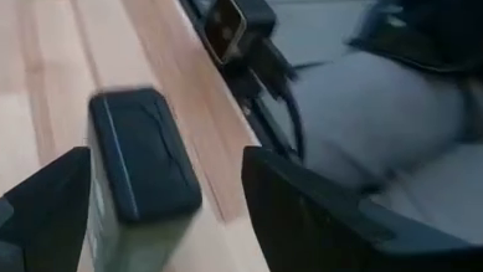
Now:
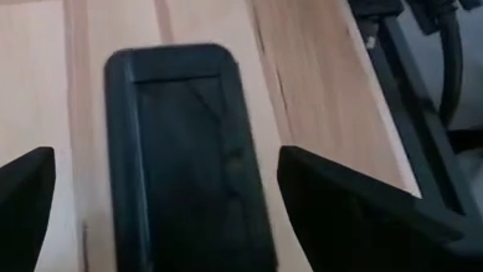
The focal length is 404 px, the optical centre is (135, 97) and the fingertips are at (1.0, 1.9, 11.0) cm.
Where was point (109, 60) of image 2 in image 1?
[92, 100]
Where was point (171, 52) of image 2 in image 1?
[127, 94]
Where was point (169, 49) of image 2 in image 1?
[125, 92]
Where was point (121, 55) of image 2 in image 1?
[99, 96]
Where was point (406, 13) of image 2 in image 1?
[264, 91]
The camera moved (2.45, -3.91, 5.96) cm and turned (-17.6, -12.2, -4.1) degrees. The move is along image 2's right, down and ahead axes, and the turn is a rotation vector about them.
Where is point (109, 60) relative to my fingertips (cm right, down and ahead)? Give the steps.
Match in image 1: (92, 100)
Lens distortion: small
Corrected for the turn = (92, 100) rotated by (17.6, 12.2, 4.1) degrees = (184, -28)
Parallax in y = -28 - 60 = -88 px
Pixels from centre = -28 - 97 = -125 px
Depth = (focal length * move down - pixels from centre * move ahead) / parallax = (404 * (-3.91) - (-125) * 5.96) / (-88) = (-1579.64 - (-745)) / (-88) = -834.64 / (-88) = 9.5 cm
Right of the camera = (x - centre x) * depth / focal length = (109 - 135) * 9.5 / 404 = -0.6 cm
Down from the camera = (y - centre y) * depth / focal length = (60 - 97) * 9.5 / 404 = -0.9 cm
Offset = (right, down, depth) - fingertips = (-0.6, -0.9, 9.5) - (1.0, 1.9, 11.0) = (-1.6, -2.8, -1.5) cm
Would closing now pinch that exact spot? no
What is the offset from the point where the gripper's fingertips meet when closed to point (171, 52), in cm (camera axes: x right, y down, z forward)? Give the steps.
Match in image 1: (127, 94)
Lens distortion: small
Corrected for the turn = (127, 94) rotated by (17.6, 12.2, 4.1) degrees = (221, -34)
Parallax in y = -34 - 52 = -86 px
Pixels from centre = -34 - 97 = -131 px
Depth = (focal length * move down - pixels from centre * move ahead) / parallax = (404 * (-3.91) - (-131) * 5.96) / (-86) = (-1579.64 - (-780.76)) / (-86) = -798.88 / (-86) = 9.3 cm
Right of the camera = (x - centre x) * depth / focal length = (171 - 135) * 9.3 / 404 = 0.8 cm
Down from the camera = (y - centre y) * depth / focal length = (52 - 97) * 9.3 / 404 = -1.0 cm
Offset = (right, down, depth) - fingertips = (0.8, -1.0, 9.3) - (1.0, 1.9, 11.0) = (-0.2, -2.9, -1.7) cm
Would closing now pinch that exact spot? no
